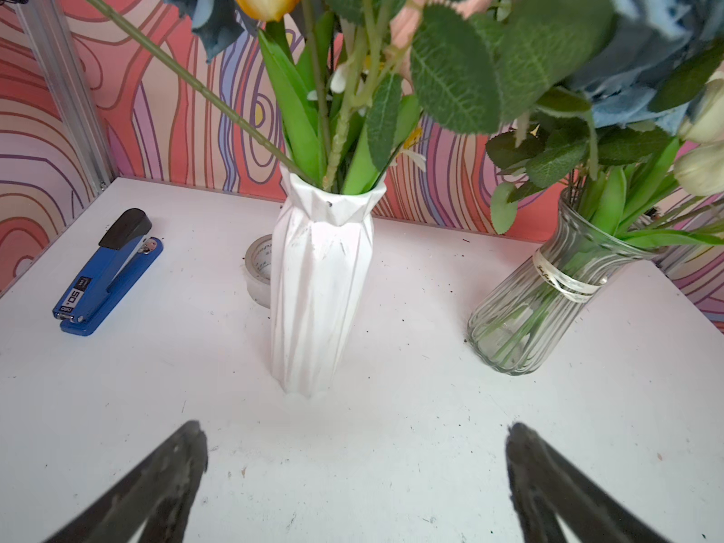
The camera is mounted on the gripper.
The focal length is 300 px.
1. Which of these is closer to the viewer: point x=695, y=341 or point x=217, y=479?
point x=217, y=479
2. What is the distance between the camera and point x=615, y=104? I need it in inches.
7.9
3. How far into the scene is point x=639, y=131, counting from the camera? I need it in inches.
8.5
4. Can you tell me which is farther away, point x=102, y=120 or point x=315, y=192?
point x=102, y=120
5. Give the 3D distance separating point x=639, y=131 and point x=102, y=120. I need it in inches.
26.9
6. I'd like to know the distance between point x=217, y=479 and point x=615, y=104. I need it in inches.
16.0
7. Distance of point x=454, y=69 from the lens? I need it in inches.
3.5
